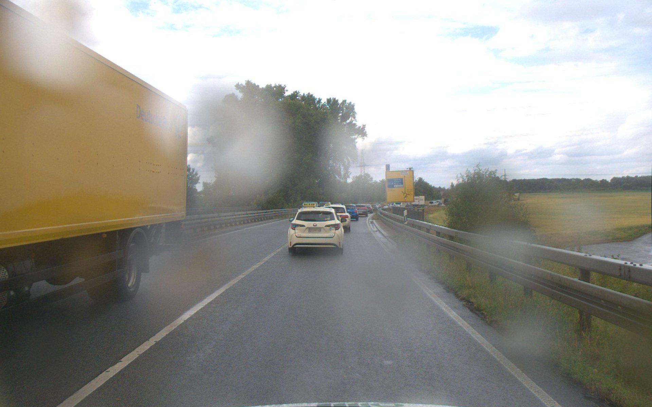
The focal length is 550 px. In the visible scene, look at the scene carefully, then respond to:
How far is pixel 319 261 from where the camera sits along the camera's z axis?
15370mm

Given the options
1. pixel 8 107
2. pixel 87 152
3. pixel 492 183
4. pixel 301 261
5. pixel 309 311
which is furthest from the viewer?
pixel 492 183

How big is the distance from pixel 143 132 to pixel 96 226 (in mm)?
2180

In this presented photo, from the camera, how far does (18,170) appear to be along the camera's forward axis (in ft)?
17.4

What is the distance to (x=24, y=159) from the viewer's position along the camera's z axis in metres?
5.37

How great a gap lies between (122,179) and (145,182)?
100cm

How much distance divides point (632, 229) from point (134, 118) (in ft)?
242

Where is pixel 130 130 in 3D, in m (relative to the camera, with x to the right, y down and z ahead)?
(-2.98, -0.99, 8.12)

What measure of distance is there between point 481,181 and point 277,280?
36.4 ft

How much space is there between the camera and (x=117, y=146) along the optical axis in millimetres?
7711

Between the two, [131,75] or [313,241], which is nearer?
[131,75]

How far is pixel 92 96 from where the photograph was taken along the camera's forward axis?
22.5 ft

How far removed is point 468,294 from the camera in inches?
370

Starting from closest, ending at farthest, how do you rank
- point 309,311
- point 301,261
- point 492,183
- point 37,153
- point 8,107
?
point 8,107 < point 37,153 < point 309,311 < point 301,261 < point 492,183

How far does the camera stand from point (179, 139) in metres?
10.7

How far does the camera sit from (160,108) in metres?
9.48

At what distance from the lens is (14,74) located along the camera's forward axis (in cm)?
520

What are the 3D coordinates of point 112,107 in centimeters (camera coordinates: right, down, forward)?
(-298, -121, 749)

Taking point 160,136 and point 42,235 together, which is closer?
point 42,235

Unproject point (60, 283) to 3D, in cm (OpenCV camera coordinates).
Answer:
(-280, 83, 567)

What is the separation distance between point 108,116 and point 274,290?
423 cm

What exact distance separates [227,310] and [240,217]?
28.7 m

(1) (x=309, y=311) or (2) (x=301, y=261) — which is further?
(2) (x=301, y=261)
